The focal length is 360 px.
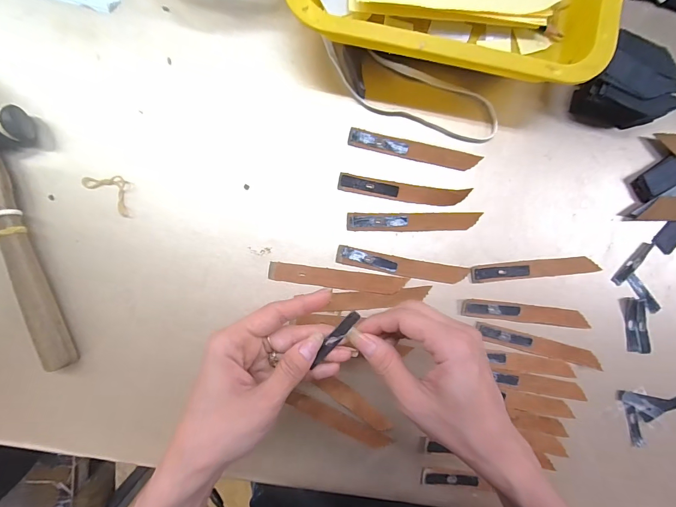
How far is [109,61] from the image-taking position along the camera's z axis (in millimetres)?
320

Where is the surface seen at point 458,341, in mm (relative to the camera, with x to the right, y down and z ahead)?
(76, 56, 223)

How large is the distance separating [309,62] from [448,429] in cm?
32.0

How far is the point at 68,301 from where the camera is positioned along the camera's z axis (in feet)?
1.04

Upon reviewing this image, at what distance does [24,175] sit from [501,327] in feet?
1.46

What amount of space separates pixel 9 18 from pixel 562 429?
0.61 meters

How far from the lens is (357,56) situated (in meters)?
0.33

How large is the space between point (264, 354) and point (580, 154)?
342mm

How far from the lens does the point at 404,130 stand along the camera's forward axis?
33.2 centimetres

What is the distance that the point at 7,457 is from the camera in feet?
1.41

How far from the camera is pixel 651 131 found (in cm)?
33.9

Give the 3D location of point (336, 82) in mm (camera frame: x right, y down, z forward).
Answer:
(-1, -156, 330)

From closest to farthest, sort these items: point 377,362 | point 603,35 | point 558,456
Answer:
1. point 377,362
2. point 603,35
3. point 558,456

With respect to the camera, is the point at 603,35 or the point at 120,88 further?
the point at 120,88

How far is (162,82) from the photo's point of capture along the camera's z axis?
0.32 m

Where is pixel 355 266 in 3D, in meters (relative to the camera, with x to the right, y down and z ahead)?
(0.016, 0.013, 0.332)

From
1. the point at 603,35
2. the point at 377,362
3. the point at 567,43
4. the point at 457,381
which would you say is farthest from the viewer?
the point at 567,43

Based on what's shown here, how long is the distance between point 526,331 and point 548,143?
0.592 ft

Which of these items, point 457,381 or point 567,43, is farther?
point 567,43

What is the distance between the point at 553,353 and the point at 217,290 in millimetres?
320

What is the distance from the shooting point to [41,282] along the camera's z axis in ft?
1.01

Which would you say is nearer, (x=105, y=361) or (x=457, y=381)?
(x=457, y=381)

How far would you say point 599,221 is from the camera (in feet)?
1.12
